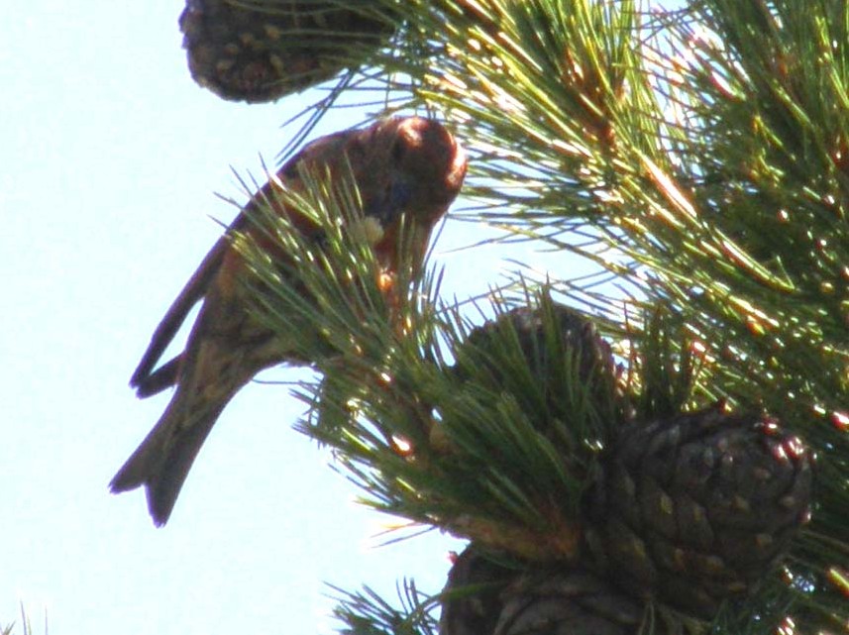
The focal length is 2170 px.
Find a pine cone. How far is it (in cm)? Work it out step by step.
Location: (698, 507)
Opposite edges: (595, 557), (807, 454)
Size in pixels = sqrt((807 - 595)^2 + (557 - 454)^2) = 236 px
Physical size: about 6.6 cm
Distance = focal length * physical size / size in pixels = 2170 * 6.6 / 236 = 60.7 cm
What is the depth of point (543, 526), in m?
0.622
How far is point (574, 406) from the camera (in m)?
0.620
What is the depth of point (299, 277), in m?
0.652
